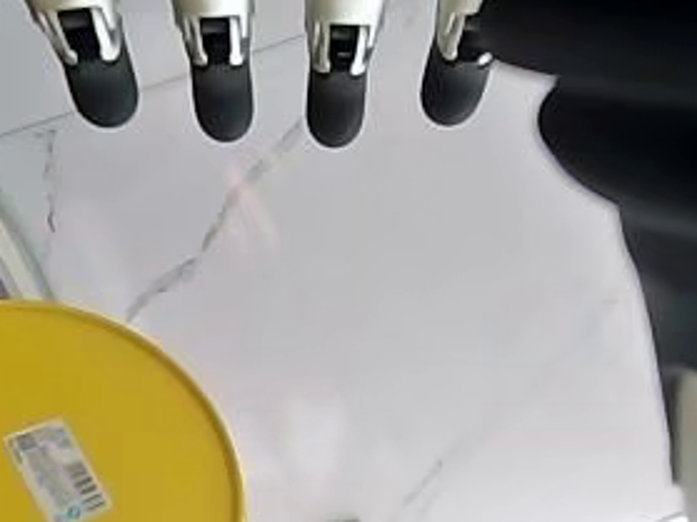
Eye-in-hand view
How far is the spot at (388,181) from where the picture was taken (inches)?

29.1 inches

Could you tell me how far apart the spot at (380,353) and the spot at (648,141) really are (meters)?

0.776 meters

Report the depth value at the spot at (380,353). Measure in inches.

32.8 inches

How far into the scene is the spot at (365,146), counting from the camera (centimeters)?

71.6 centimeters

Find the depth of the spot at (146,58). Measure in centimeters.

61.7 centimeters

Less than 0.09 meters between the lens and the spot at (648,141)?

yes

